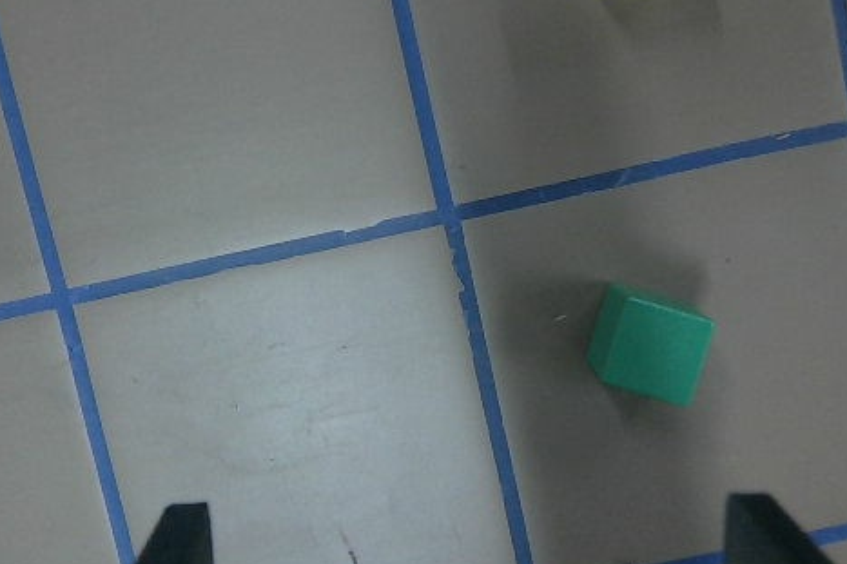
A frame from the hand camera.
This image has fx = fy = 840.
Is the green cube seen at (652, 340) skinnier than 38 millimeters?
No

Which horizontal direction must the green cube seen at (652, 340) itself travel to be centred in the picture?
left

